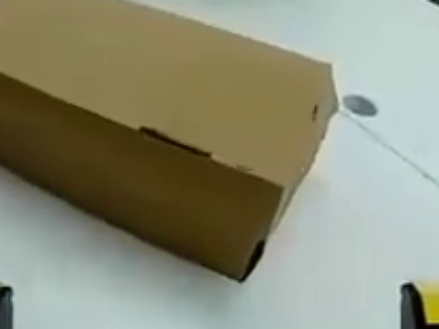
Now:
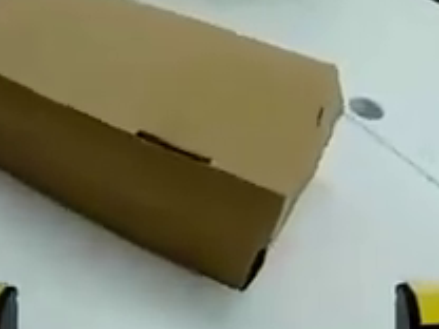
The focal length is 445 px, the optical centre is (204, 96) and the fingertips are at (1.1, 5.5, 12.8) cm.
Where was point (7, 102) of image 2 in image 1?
[11, 101]
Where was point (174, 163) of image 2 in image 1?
[175, 157]
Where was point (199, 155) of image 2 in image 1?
[199, 149]
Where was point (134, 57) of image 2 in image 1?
[134, 57]
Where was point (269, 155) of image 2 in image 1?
[267, 148]
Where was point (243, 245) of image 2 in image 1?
[243, 237]
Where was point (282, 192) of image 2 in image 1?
[281, 184]
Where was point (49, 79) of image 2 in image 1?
[51, 77]
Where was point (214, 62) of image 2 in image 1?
[212, 60]
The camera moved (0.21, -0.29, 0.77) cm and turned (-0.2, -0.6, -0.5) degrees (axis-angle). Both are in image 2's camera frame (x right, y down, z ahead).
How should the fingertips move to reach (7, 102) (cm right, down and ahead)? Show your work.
Same point in image 1: (11, 101)
Lens distortion: too large to triangulate
Estimated depth ≈ 25.5 cm
Right of the camera ≈ -12.1 cm
Down from the camera ≈ 0.4 cm
Offset = (right, down, depth) - fingertips = (-12.1, 0.4, 25.5) - (1.1, 5.5, 12.8) = (-13.2, -5.1, 12.7) cm
Would the fingertips close on that exact spot? no
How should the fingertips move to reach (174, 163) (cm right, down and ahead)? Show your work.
Same point in image 1: (175, 157)
Lens distortion: small
Without the rotation = (175, 157) rotated by (0.2, 0.6, 0.5) degrees = (179, 155)
Shift in y = 155 - 163 = -8 px, too small to triangulate
Estimated depth ≈ 21.8 cm
Right of the camera = (x - centre x) * depth / focal length = (174 - 204) * 21.8 / 445 = -1.5 cm
Down from the camera = (y - centre y) * depth / focal length = (163 - 96) * 21.8 / 445 = 3.3 cm
Offset = (right, down, depth) - fingertips = (-1.5, 3.3, 21.8) - (1.1, 5.5, 12.8) = (-2.6, -2.2, 9.0) cm
Would the fingertips close on that exact spot? no
